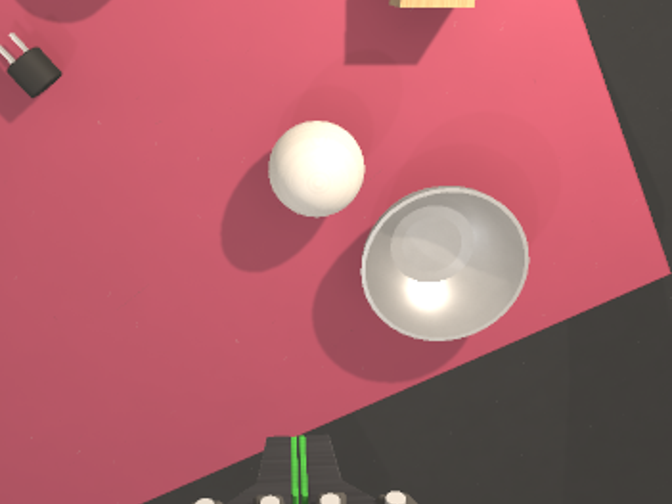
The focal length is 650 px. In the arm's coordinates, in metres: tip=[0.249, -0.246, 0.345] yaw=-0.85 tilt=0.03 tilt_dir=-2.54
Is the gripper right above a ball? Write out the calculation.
Ball: at (316, 169)
Where the gripper would land: (290, 178)
Gap right in the picture ≈ 0.017 m
Gap up in the picture ≈ 0.007 m
Picture right, in the arm's axes = (cos(yaw), sin(yaw)) = (cos(-0.85), sin(-0.85)) = (0.660, -0.751)
Picture up, in the arm's axes = (-sin(yaw), cos(yaw)) = (0.751, 0.660)
Move = gap right × picture right + gap up × picture up = 0.017 × (0.660, -0.751) + 0.007 × (0.751, 0.660) = (0.016, -0.008) m
Goal = tip + move = (0.249, -0.246) + (0.016, -0.008) = (0.265, -0.254) m
Length of the move = √(0.016² + (-0.008)²) = 0.018 m
Lined up (within 0.02 m)? 0.018 < 0.02, so yes
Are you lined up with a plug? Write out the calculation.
Plug: at (31, 69)
Where the gripper would land: (290, 178)
Gap right in the picture ≈ -0.170 m
Gap up in the picture ≈ 0.071 m
Picture right, in the arm's axes = (cos(yaw), sin(yaw)) = (cos(-0.85), sin(-0.85)) = (0.660, -0.751)
Picture up, in the arm's axes = (-sin(yaw), cos(yaw)) = (0.751, 0.660)
Move = gap right × picture right + gap up × picture up = -0.170 × (0.660, -0.751) + 0.071 × (0.751, 0.660) = (-0.059, 0.175) m
Goal = tip + move = (0.249, -0.246) + (-0.059, 0.175) = (0.190, -0.071) m
Length of the move = √((-0.059)² + 0.175²) = 0.185 m
Lined up (within 0.02 m)? 0.185 ≥ 0.02, so no
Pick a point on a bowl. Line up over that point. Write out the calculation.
Bowl: at (445, 263)
Where the gripper would land: (290, 178)
Gap right in the picture ≈ 0.119 m
Gap up in the picture ≈ -0.092 m
Picture right, in the arm's axes = (cos(yaw), sin(yaw)) = (cos(-0.85), sin(-0.85)) = (0.660, -0.751)
Picture up, in the arm's axes = (-sin(yaw), cos(yaw)) = (0.751, 0.660)
Move = gap right × picture right + gap up × picture up = 0.119 × (0.660, -0.751) + (-0.092) × (0.751, 0.660) = (0.009, -0.150) m
Goal = tip + move = (0.249, -0.246) + (0.009, -0.150) = (0.258, -0.396) m
Length of the move = √(0.009² + (-0.150)²) = 0.150 m
Lined up already (within 0.02 m)? 0.150 ≥ 0.02, so no
